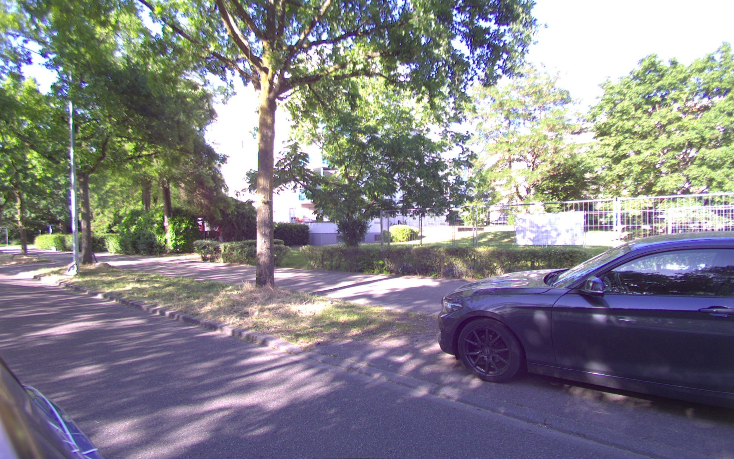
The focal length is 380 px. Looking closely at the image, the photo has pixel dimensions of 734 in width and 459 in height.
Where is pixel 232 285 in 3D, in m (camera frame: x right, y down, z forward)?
(-3.60, 1.55, 10.67)

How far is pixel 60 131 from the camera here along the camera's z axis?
15575 millimetres

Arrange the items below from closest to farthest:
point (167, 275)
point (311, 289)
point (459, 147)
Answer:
point (311, 289), point (167, 275), point (459, 147)

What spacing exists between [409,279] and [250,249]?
956 cm

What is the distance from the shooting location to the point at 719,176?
17471 millimetres

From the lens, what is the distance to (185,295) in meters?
9.01

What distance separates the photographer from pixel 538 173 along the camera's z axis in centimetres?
2336

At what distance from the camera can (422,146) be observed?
613 inches

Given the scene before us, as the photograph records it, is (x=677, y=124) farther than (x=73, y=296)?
Yes

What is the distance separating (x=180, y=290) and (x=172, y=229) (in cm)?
1469

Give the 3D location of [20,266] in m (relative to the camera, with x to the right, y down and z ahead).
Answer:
(-19.82, 2.13, 22.18)

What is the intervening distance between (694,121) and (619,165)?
3.70 metres

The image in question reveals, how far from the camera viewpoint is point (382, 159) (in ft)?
54.7

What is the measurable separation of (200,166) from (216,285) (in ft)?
51.3

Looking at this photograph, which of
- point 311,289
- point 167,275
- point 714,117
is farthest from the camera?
point 714,117

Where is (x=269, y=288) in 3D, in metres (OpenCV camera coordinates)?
(-1.90, 1.20, 7.86)

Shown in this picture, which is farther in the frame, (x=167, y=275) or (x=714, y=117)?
(x=714, y=117)

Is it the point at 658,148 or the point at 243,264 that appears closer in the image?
the point at 243,264

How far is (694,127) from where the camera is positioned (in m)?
18.5

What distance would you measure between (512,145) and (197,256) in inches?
841

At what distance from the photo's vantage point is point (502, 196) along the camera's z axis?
89.5 feet

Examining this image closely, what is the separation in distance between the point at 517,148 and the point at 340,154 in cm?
1354

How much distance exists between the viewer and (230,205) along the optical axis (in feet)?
75.1
